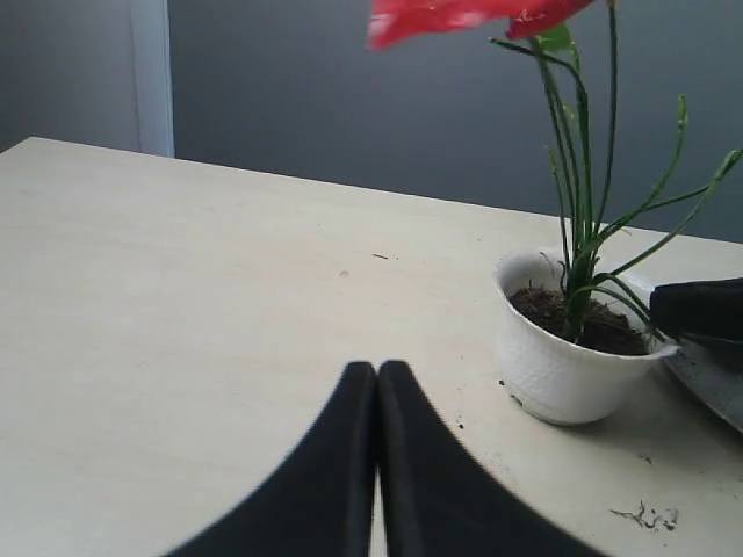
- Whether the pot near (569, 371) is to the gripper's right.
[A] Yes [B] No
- A
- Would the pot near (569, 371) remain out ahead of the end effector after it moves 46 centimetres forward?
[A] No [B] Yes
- A
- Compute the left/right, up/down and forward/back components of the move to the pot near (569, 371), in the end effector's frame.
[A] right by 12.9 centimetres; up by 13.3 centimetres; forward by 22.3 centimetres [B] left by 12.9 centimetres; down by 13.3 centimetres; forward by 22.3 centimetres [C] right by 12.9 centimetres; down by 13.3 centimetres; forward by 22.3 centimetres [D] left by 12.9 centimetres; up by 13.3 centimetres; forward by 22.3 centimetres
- C
